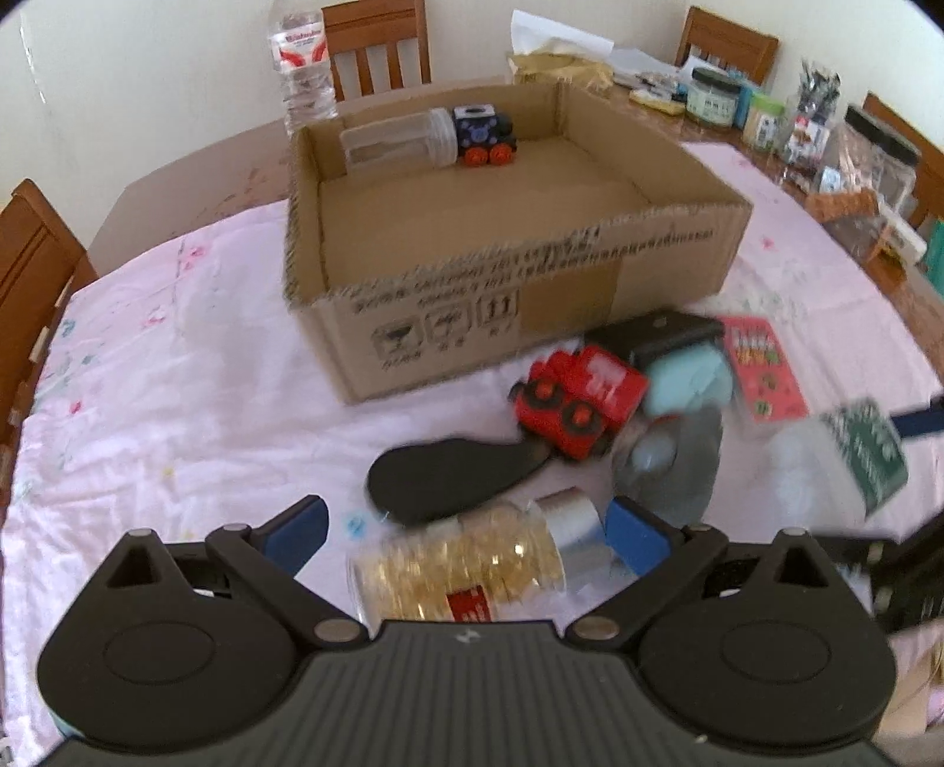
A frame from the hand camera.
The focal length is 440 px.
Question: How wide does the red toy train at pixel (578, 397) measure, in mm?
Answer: 50 millimeters

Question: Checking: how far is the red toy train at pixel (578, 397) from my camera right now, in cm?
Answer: 19 centimeters

